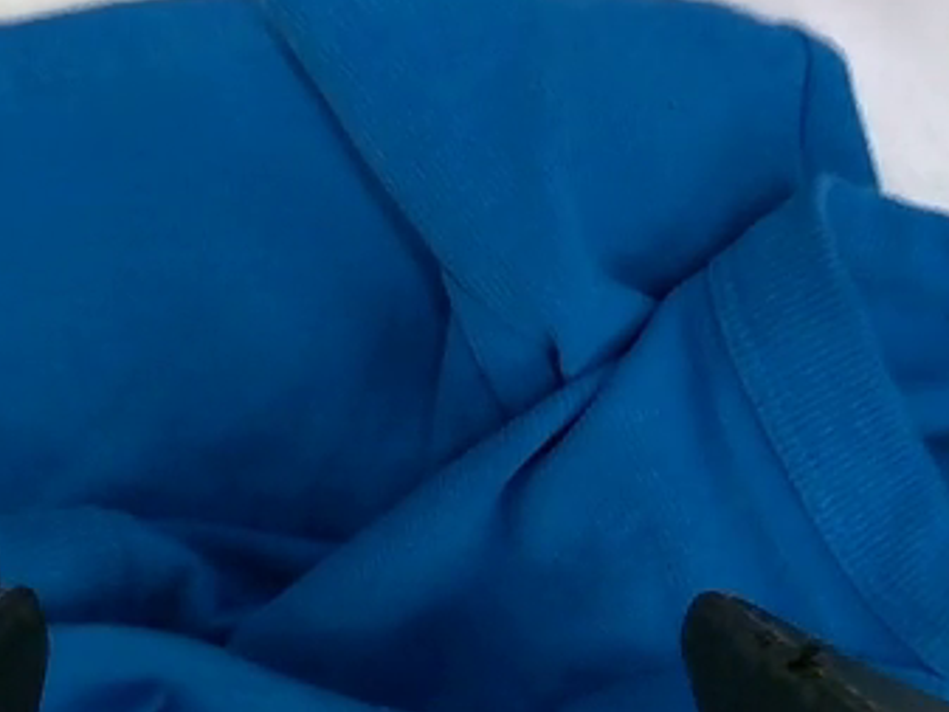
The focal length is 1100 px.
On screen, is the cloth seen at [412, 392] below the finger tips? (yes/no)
no
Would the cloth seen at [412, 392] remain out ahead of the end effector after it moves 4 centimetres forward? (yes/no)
yes
